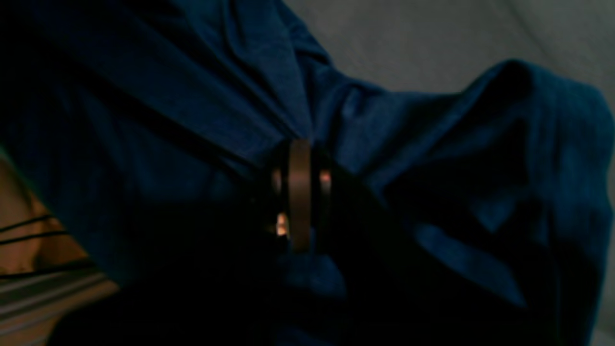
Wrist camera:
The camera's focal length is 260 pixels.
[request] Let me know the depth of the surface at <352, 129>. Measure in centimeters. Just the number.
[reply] 12.6
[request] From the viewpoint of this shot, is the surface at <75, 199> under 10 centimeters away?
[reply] No
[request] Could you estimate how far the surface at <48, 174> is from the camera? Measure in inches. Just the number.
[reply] 9.4
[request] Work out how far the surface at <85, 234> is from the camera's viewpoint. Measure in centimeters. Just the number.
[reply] 23.0
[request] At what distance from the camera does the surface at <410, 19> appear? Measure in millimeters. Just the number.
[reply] 132
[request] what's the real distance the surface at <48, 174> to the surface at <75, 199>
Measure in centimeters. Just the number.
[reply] 4.1
